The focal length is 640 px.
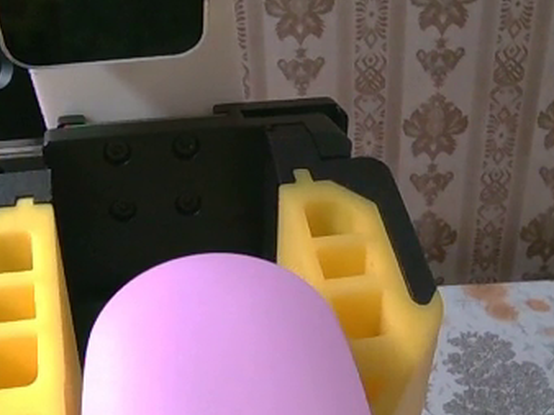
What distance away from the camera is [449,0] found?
0.660 metres

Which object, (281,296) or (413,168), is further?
(413,168)

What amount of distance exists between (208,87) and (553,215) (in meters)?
0.679

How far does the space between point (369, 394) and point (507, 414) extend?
1.555 feet

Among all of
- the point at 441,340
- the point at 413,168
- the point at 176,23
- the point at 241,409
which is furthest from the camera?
the point at 413,168

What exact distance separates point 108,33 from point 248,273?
0.071m

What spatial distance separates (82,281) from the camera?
0.167 metres

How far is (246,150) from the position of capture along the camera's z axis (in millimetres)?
167

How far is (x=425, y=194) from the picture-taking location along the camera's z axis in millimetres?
748

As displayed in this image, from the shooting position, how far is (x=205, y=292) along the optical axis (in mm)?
99

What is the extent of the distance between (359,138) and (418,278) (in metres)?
0.598

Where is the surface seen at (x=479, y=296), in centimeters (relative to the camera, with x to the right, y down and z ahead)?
(21.4, 9.5, 69.1)

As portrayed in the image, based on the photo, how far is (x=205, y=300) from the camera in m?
0.098

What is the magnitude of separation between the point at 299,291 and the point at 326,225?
0.045 metres

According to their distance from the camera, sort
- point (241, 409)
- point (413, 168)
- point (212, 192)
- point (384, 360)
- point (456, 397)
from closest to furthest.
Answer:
point (241, 409) < point (384, 360) < point (212, 192) < point (456, 397) < point (413, 168)

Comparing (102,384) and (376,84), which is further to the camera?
(376,84)

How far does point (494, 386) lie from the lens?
56.2 cm

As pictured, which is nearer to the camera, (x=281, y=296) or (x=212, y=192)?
(x=281, y=296)

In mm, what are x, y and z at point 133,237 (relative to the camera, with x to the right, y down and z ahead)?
(-38, 8, 168)

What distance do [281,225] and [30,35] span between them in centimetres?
6.9

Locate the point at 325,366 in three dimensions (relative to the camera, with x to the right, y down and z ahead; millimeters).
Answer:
(7, 23, 91)

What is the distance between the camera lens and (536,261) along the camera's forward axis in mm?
788

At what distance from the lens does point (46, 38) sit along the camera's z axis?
14.0 cm
